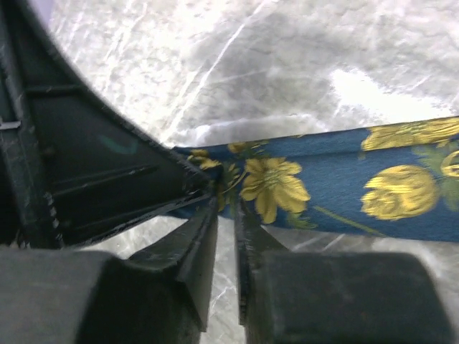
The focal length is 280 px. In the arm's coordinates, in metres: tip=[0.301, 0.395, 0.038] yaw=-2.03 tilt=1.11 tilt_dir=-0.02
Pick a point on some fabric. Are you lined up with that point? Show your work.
Fabric: at (384, 180)
Where the gripper would land, going straight down: (253, 203)
Offset right in the picture ≈ 0.073 m
Offset up in the picture ≈ 0.012 m
Picture right, in the arm's axes = (cos(yaw), sin(yaw)) = (cos(-2.03), sin(-2.03)) = (-0.443, -0.896)
Picture up, in the arm's axes = (-sin(yaw), cos(yaw)) = (0.896, -0.443)
Move = offset right × picture right + offset up × picture up = 0.073 × (-0.443, -0.896) + 0.012 × (0.896, -0.443) = (-0.022, -0.071) m
New position = tip + move = (0.301, 0.395) + (-0.022, -0.071) = (0.279, 0.324) m
Length of the move = √((-0.022)² + (-0.071)²) = 0.074 m
Lined up (within 0.02 m)? 0.074 ≥ 0.02, so no
